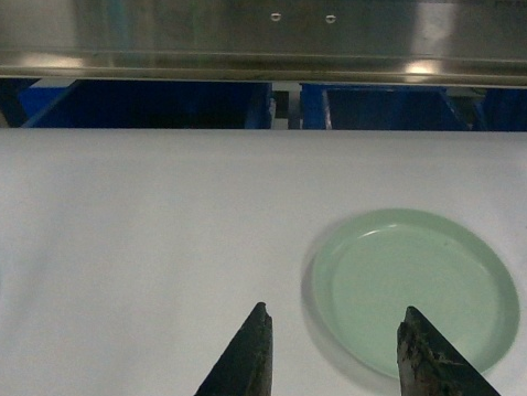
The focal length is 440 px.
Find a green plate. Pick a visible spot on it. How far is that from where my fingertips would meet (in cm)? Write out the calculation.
Where the fingertips would meet: at (331, 319), depth: about 10.1 cm
Green plate: at (390, 259), depth: about 42.9 cm
Ahead = object depth - fingertip depth = 42.9 - 10.1 = 32.8 cm
Right of the fingertips: about 8.6 cm
Down from the fingertips: about 1.6 cm
Straight-line distance = sqrt(ahead^2 + right^2 + down^2) = sqrt(32.8^2 + 8.6^2 + 1.6^2) = 33.9 cm
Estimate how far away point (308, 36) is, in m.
0.466
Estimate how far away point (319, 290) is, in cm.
39.8
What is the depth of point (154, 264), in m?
0.426
